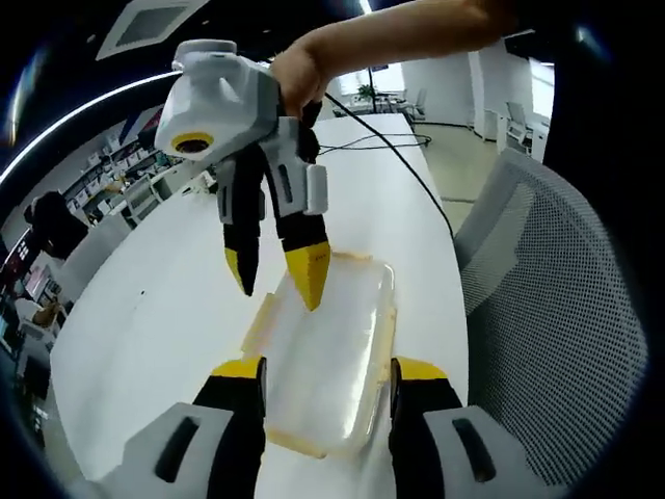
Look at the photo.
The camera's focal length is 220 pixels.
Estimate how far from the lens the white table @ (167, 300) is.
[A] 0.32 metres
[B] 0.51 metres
[A]
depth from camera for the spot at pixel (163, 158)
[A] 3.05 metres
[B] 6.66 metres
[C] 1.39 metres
[A]
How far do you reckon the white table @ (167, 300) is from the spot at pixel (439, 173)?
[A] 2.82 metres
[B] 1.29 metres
[A]
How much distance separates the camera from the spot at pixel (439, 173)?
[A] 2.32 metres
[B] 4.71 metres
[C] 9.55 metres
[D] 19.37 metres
[A]
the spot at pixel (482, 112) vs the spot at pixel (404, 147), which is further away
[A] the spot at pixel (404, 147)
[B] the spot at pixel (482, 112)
[B]
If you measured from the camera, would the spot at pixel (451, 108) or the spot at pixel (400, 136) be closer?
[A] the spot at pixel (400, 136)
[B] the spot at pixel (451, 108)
[A]
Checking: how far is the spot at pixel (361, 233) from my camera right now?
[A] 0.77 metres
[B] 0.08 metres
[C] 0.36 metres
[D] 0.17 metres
[C]
